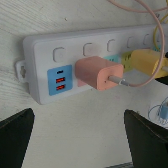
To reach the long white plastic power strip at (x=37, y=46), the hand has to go left.
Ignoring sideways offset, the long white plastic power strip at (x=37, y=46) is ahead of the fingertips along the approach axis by 6.2 centimeters.
